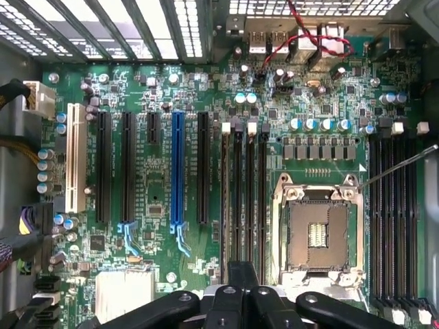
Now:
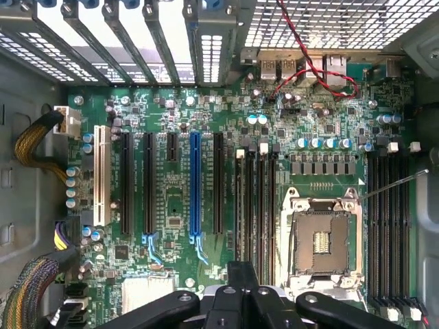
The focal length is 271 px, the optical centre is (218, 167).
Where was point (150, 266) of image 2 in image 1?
[128, 258]
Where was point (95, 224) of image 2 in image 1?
[66, 211]
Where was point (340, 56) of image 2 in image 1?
[337, 25]
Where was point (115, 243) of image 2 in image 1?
[91, 233]
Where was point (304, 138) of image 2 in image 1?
[298, 119]
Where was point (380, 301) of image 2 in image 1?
[384, 301]
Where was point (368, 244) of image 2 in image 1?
[370, 237]
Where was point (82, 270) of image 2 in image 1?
[53, 261]
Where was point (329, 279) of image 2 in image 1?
[326, 276]
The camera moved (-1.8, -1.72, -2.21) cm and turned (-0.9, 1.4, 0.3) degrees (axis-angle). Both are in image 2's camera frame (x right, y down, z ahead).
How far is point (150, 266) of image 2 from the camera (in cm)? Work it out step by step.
Match in image 1: (128, 258)
Lens distortion: small
Without the rotation = (128, 258) rotated by (0.9, -1.4, -0.3) degrees = (122, 255)
Shift in x = 122 − 150 = -28 px
Pixels from centre = 122 − 218 = -96 px
Depth = (focal length × move right − pixels from centre × move ahead) ÷ shift = (271 × (-1.8) − (-96) × (-2.21)) ÷ (-28) = (-487.8 − 212.16) ÷ (-28) = -699.96 ÷ (-28) = 25.0 cm
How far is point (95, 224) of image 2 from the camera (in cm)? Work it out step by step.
Match in image 1: (66, 211)
Lens distortion: small
Without the rotation = (66, 211) rotated by (0.9, -1.4, -0.3) degrees = (58, 208)
Shift in x = 58 − 95 = -37 px
Pixels from centre = 58 − 218 = -160 px
Depth = (focal length × move right − pixels from centre × move ahead) ÷ shift = (271 × (-1.8) − (-160) × (-2.21)) ÷ (-37) = (-487.8 − 353.6) ÷ (-37) = -841.4 ÷ (-37) = 22.7 cm
